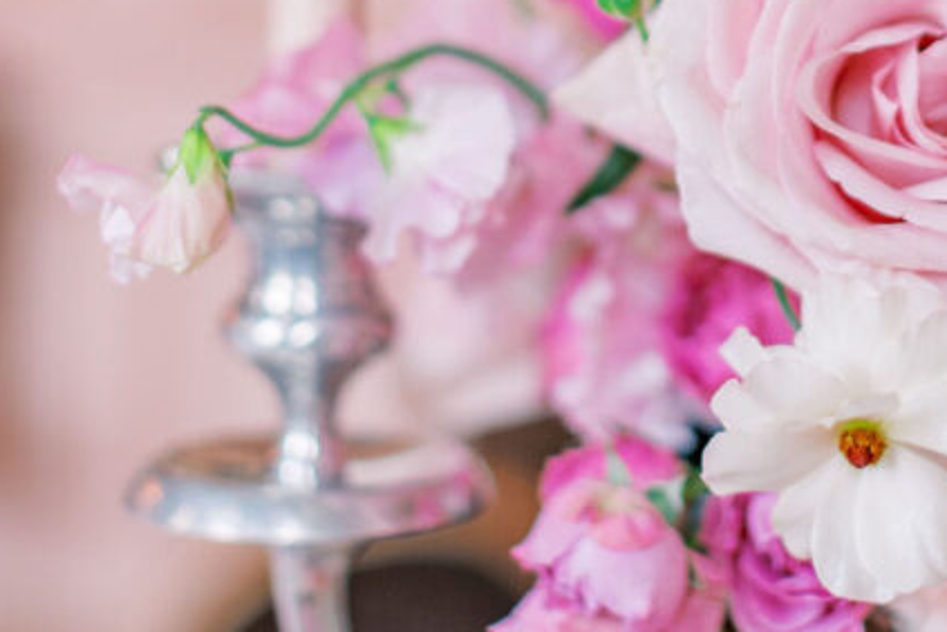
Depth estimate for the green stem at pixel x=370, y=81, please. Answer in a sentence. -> The green stem at pixel x=370, y=81 sits 75.1 cm from the camera.
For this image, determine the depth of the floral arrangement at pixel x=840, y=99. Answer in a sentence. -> In camera coordinates, the floral arrangement at pixel x=840, y=99 has a depth of 70.0 cm.
